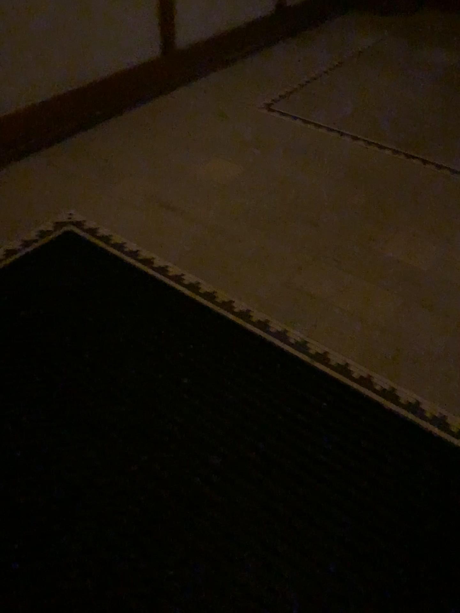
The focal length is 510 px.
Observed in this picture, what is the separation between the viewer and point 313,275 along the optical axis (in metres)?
2.00

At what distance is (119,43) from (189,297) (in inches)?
68.5

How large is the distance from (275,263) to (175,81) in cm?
182

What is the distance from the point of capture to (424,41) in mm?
4184

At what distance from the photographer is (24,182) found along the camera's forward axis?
240 centimetres

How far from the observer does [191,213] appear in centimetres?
226

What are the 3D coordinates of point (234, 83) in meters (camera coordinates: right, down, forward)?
(0.04, -1.43, 3.38)

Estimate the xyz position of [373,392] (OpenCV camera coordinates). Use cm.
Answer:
(45, 29, 159)

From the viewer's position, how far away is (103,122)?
287 centimetres

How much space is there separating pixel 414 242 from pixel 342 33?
281 cm

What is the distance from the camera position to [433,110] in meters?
3.20

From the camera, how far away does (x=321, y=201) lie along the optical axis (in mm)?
2391

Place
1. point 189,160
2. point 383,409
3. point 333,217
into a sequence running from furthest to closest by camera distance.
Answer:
point 189,160 > point 333,217 > point 383,409

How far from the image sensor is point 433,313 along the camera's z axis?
1876 mm

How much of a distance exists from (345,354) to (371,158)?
143cm

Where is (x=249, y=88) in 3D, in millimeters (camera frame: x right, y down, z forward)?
(131, -1380, 3326)

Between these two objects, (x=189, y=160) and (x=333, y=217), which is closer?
(x=333, y=217)

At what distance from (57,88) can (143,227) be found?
1022 mm

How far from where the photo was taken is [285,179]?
2512 millimetres

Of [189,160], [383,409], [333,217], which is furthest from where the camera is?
[189,160]

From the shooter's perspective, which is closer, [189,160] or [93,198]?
[93,198]

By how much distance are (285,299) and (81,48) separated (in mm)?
1779
